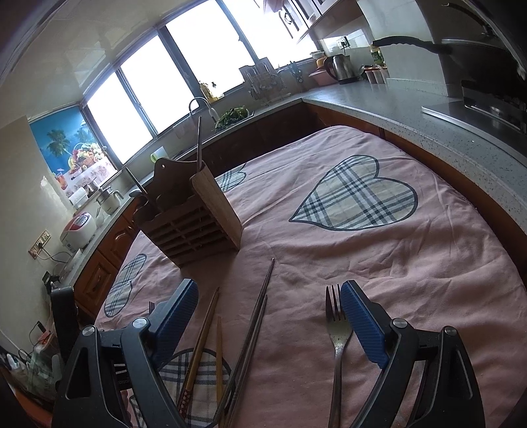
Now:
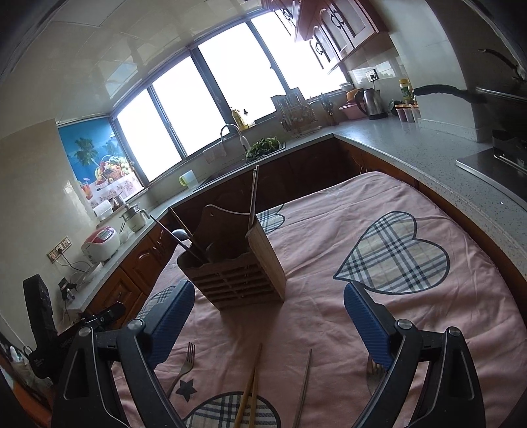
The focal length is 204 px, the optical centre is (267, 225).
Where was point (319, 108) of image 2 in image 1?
[288, 76]
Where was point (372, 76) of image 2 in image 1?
[343, 43]
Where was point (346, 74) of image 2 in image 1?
[316, 43]
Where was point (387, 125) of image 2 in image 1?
[357, 87]
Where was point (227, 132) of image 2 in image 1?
[196, 106]
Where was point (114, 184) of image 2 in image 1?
[87, 171]
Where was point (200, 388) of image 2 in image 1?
hidden
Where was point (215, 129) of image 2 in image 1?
[184, 105]
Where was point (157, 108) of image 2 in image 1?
[126, 90]
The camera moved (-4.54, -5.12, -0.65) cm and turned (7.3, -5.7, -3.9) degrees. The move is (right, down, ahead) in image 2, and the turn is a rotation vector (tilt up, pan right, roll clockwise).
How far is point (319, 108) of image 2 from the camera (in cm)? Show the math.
Same point in image 1: (288, 76)
Lens distortion: too large to triangulate
Estimated depth ≈ 143.8 cm
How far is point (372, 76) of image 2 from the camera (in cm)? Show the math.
Same point in image 1: (343, 43)
Lens distortion: too large to triangulate
Estimated depth ≈ 109.6 cm
